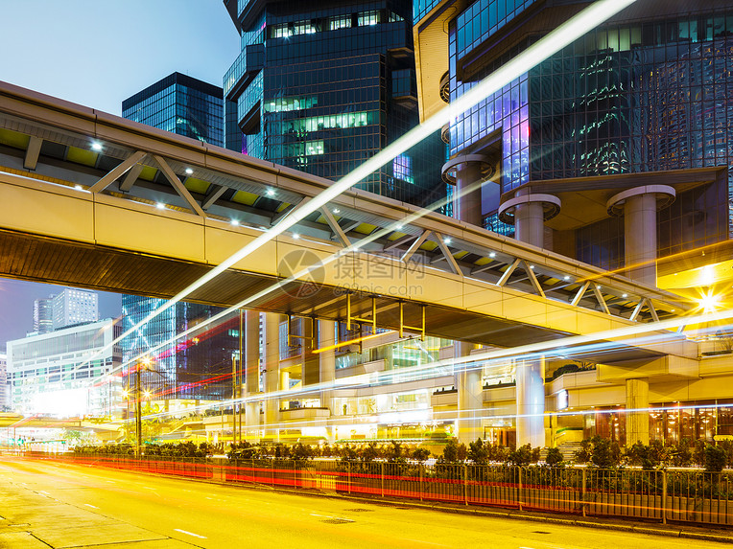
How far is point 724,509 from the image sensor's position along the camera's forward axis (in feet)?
49.6

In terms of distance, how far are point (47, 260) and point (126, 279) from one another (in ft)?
7.12

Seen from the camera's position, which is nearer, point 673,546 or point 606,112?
point 673,546

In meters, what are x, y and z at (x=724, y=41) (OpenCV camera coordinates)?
(29.95, -19.49, 55.90)

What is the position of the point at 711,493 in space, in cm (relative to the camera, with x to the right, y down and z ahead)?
(800, 510, 1550)

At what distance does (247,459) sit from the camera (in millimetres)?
35826

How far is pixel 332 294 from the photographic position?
19.2 m

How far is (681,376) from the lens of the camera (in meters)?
32.7

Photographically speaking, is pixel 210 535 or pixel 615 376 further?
pixel 615 376

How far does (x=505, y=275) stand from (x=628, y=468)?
7.41 meters

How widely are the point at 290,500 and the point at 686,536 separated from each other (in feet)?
46.2

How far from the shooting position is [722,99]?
5498cm

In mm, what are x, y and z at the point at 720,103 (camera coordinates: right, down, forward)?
(29127, -14077, 55104)

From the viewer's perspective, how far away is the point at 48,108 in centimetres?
1354

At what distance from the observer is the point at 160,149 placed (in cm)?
1496

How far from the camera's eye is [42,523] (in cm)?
1621

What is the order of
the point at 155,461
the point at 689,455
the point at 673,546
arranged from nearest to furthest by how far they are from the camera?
the point at 673,546 → the point at 689,455 → the point at 155,461

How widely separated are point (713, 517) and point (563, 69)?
52633mm

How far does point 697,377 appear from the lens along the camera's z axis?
34.3 meters

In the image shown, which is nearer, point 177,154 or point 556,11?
point 177,154

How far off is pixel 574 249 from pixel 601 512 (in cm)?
5843

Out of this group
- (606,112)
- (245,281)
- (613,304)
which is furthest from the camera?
(606,112)

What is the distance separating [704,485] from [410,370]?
2539 inches
